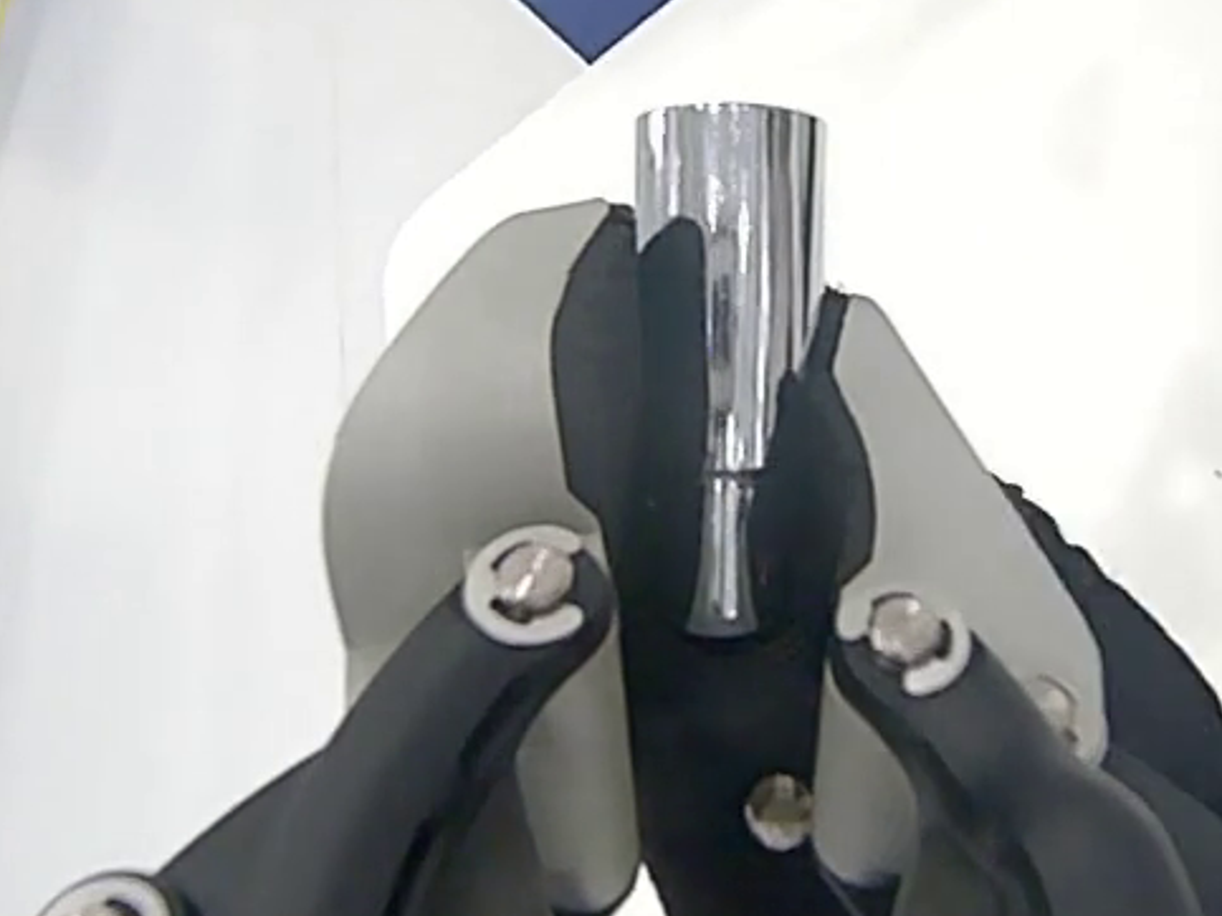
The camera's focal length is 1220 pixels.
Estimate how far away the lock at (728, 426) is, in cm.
11.3
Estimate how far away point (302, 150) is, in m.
2.35
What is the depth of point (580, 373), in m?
0.10
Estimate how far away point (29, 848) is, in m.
1.81
